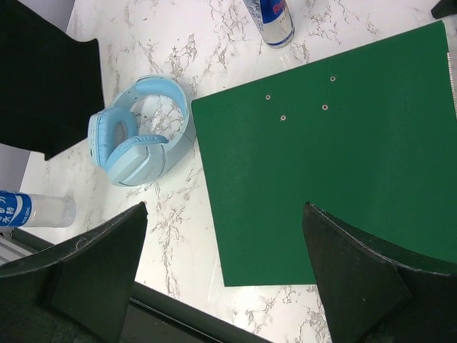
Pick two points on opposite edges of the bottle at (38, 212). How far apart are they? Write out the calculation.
Physical size ~ 6.2 cm
Edge pixels: (38, 195), (38, 226)
Apparent size = 226 - 195 = 31 px
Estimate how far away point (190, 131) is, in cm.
47.2
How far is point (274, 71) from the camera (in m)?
0.46
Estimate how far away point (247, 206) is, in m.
0.40
